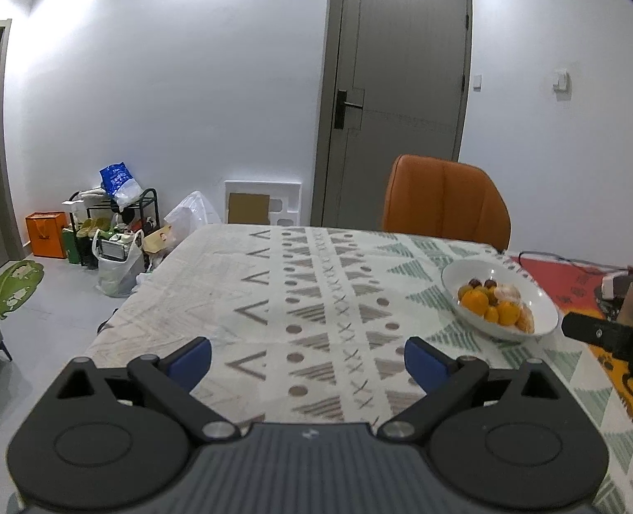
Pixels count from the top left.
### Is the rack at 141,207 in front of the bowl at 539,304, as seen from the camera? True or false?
false

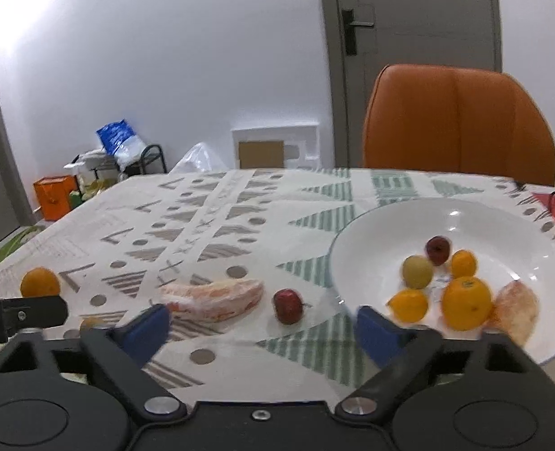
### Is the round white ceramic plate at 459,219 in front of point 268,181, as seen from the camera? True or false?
true

